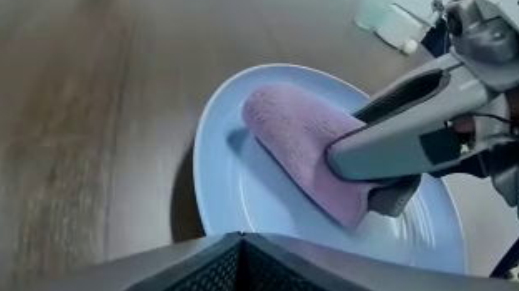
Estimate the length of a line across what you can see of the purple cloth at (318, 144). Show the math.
Actual span ≈ 5.6 cm
Edges: (289, 174), (348, 115)
Span in the image = √((348 - 289)² + (174 - 115)²) = 83 px
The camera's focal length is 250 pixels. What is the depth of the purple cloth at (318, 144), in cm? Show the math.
Distance from the camera = focal length × actual span / span in the image = 250 × 5.6 / 83 = 16.9 cm
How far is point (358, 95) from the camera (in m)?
0.266
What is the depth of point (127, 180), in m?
0.149
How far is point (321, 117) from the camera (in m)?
0.162
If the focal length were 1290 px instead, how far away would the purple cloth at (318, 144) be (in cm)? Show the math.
Distance from the camera = focal length × actual span / span in the image = 1290 × 5.6 / 83 = 87.0 cm
